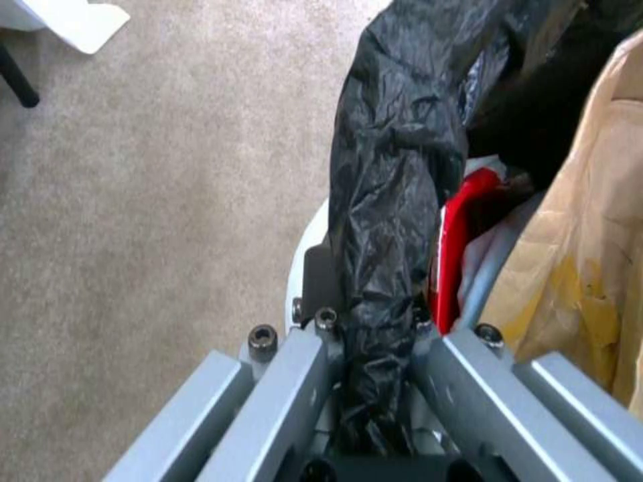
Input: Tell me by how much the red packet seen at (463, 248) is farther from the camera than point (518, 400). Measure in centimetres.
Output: 10.5 centimetres
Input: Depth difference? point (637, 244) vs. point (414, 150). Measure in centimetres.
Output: 2.5 centimetres
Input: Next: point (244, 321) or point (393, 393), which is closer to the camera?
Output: Point (393, 393)
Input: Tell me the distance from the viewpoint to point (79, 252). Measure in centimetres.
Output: 49.2 centimetres
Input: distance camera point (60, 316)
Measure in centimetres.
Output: 46.1 centimetres
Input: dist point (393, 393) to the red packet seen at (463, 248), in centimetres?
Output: 10.4 centimetres
